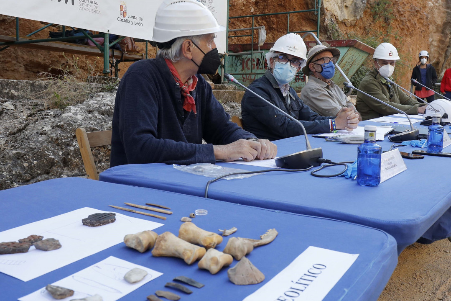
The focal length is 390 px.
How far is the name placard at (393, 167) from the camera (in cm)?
156.3
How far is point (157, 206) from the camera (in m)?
1.129
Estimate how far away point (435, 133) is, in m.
2.182
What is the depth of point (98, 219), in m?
0.978
